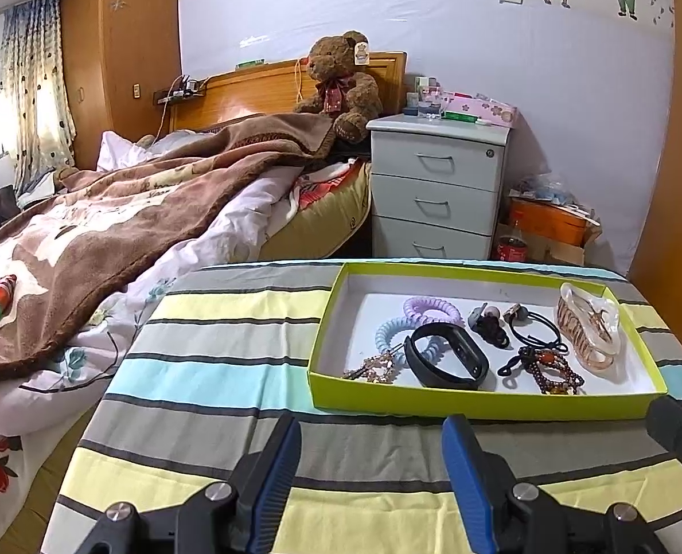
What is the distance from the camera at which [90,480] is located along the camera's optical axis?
17.7cm

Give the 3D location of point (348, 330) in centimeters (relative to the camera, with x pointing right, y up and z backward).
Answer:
(0.6, -4.6, -30.1)

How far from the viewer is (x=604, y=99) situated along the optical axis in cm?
93.5

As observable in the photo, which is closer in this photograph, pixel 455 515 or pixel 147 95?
pixel 455 515

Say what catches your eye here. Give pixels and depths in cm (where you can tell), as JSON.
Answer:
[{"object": "black fitness band", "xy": [447, 354]}, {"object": "striped cloth", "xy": [375, 529], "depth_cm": 15.7}, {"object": "lime-green shallow box", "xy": [483, 404], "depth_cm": 20.1}, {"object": "brown blanket", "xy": [88, 235], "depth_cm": 65.7}]

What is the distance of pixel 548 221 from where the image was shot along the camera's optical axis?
3.504 feet

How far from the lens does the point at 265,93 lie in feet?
5.103

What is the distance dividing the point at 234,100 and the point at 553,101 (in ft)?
4.898

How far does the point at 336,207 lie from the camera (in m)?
1.000

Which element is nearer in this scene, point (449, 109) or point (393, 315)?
point (393, 315)

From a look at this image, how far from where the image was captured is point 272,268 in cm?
40.6

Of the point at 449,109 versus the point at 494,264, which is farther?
the point at 449,109

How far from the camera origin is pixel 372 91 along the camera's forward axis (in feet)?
3.552

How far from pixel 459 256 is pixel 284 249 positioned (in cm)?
55.2

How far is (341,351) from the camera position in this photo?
278 millimetres

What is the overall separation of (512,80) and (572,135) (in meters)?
0.311

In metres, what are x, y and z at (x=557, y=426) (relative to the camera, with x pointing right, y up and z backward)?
(0.154, -0.103, -0.200)

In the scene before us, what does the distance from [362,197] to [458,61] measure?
0.740m
